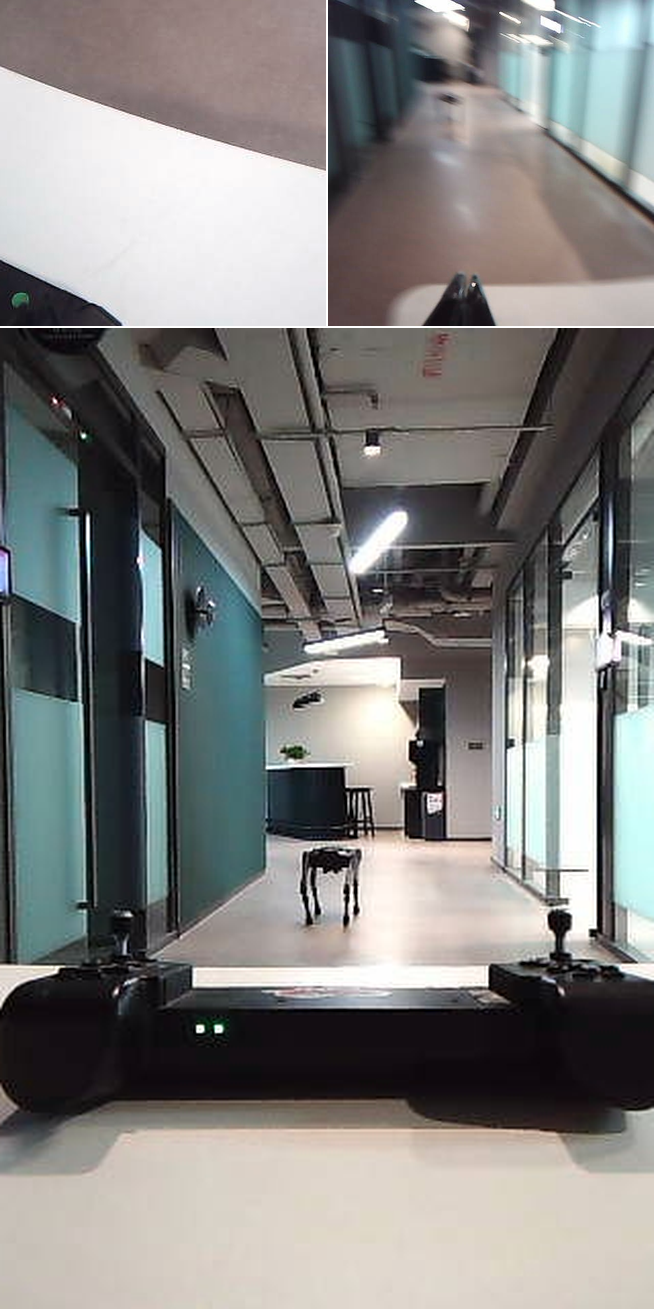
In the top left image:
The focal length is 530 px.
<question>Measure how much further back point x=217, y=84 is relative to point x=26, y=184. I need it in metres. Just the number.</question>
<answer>1.082</answer>
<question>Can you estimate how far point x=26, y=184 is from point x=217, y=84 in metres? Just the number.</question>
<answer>1.135</answer>
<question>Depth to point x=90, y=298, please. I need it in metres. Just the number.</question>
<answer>0.355</answer>
